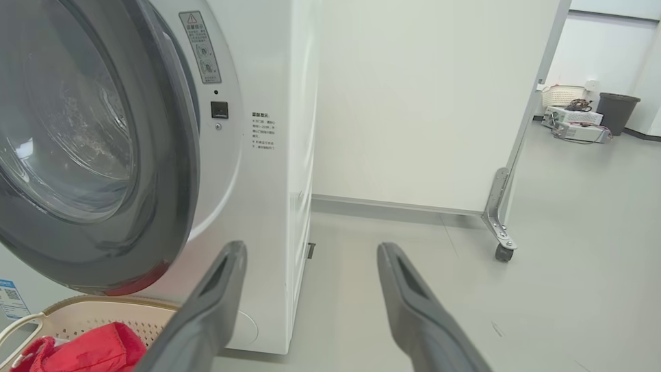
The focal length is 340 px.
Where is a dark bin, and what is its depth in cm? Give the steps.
Pixel: (616, 105)
Edges: (612, 133), (620, 94)
Span in the image = √((620 - 612)² + (133 - 94)²) = 40 px
Real span ≈ 25.7 cm
Distance from the camera = focal length · real span / span in the image = 340 · 25.7 / 40 = 218.4 cm
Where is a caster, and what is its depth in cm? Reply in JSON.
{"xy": [504, 253], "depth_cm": 89.4}
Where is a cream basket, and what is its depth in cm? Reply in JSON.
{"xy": [84, 312], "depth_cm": 53.2}
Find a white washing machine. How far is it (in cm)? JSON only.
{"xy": [72, 96], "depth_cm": 44.1}
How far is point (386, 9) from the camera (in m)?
0.771
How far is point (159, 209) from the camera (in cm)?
32.4
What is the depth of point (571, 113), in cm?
222.3
